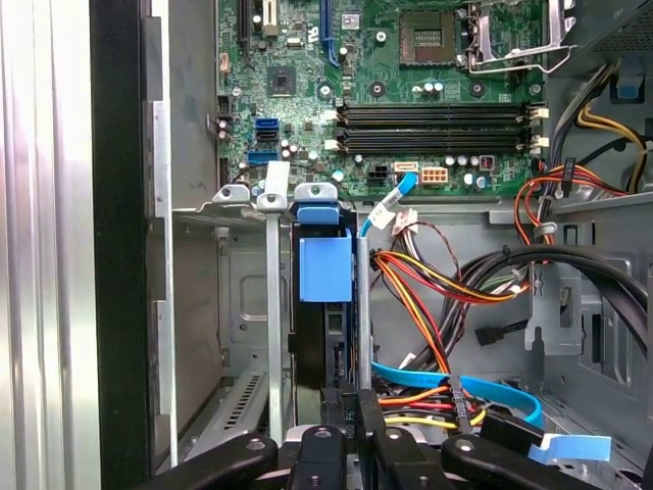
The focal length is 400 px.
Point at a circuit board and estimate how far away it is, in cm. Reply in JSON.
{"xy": [280, 74], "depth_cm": 30.3}
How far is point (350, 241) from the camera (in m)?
0.166
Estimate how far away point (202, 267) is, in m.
0.276
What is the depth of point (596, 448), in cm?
12.6
